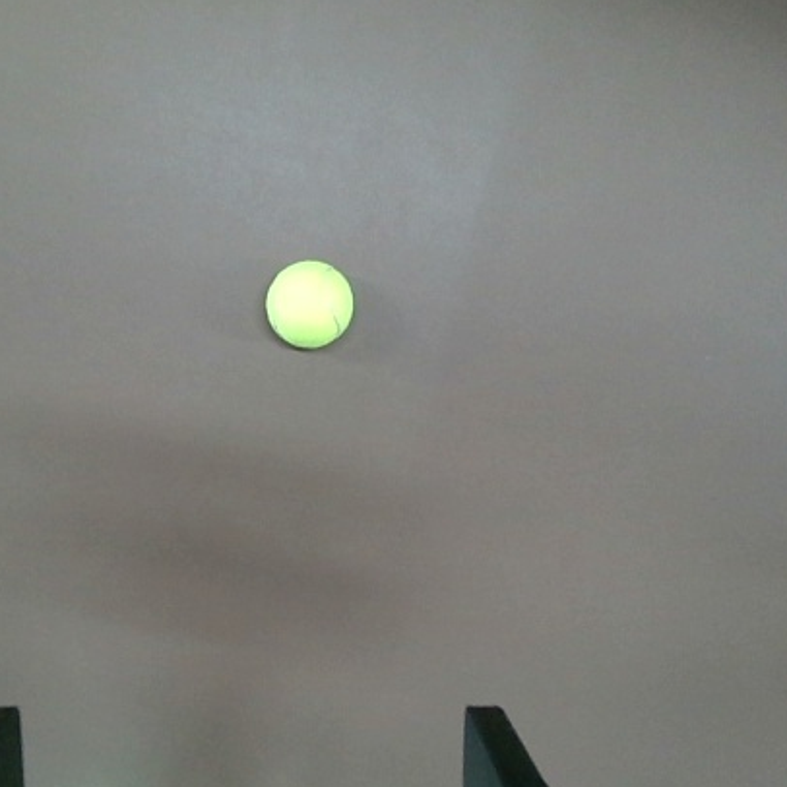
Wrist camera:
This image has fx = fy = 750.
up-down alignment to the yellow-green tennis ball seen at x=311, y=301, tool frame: 12.6 cm up
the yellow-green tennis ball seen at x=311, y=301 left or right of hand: right
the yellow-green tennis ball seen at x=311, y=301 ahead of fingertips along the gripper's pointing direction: 40.4 cm
